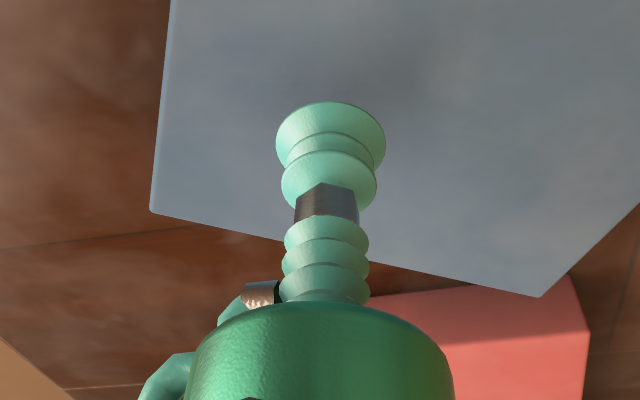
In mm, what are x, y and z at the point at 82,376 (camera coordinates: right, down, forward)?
(-140, 104, 323)

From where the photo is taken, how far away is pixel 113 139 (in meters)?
0.19

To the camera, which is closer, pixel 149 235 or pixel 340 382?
pixel 340 382

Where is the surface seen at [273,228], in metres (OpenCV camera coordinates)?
(-0.015, 0.009, 0.175)

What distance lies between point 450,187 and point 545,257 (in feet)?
0.16

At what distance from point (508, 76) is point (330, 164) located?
0.05 meters

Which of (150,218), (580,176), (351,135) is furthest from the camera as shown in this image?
(150,218)

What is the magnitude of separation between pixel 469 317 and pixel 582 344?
0.145 ft

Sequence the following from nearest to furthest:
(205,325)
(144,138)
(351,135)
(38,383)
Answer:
1. (351,135)
2. (144,138)
3. (205,325)
4. (38,383)

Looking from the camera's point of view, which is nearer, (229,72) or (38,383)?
(229,72)

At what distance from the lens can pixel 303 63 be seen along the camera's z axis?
132mm

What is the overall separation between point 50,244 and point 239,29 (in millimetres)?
156

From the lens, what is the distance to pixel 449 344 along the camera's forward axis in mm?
225

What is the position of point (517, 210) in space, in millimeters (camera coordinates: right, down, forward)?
(59, 3, 165)

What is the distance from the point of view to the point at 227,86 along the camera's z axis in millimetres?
137

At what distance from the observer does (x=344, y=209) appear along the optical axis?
4.08 inches

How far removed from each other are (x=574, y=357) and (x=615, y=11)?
15.5cm

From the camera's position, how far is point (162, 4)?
15.4cm

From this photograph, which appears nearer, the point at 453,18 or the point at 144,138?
the point at 453,18

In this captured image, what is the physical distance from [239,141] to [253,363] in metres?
0.09

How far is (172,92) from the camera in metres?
0.14

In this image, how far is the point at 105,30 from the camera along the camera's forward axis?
0.16 m

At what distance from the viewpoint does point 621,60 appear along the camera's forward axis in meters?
0.13
